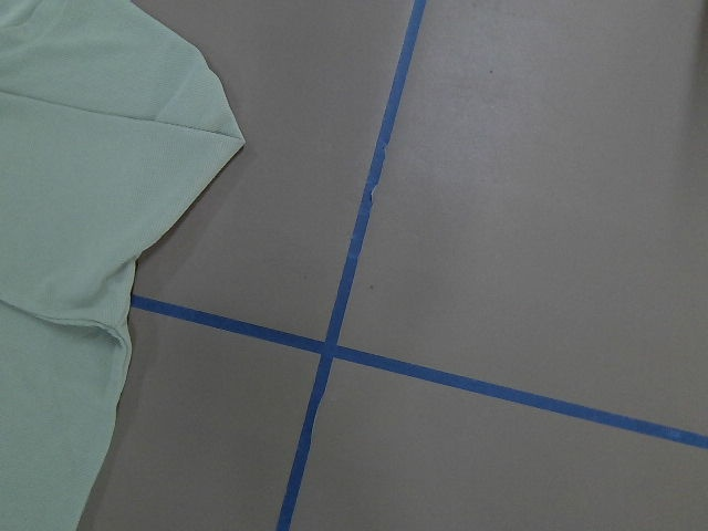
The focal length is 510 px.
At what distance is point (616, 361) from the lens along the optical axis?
0.410 metres

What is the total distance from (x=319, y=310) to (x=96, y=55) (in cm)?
29.5

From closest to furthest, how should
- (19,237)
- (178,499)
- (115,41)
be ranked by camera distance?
(178,499), (19,237), (115,41)

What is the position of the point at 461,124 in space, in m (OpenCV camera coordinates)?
(0.091, -0.119, 0.437)

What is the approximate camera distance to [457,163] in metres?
0.433

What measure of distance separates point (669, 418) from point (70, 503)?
470mm

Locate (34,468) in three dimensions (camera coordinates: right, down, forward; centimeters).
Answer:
(-24.7, 15.8, 39.2)

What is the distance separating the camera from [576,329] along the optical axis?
0.413m

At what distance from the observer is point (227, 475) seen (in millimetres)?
394

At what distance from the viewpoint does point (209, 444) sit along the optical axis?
39.8 cm

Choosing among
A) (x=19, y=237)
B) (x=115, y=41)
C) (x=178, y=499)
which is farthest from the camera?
(x=115, y=41)

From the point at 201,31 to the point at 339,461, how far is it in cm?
38.1

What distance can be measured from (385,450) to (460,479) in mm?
62

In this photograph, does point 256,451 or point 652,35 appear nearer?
point 256,451

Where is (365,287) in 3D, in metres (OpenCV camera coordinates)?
(0.008, 0.019, 0.417)

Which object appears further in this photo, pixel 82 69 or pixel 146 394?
pixel 82 69

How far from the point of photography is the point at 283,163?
0.432m

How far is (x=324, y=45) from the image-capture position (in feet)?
1.468

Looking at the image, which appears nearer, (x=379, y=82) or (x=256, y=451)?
(x=256, y=451)

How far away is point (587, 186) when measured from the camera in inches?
16.93

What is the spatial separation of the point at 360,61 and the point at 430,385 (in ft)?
0.923

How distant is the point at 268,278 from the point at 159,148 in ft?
0.469

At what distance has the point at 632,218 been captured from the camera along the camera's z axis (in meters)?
0.426
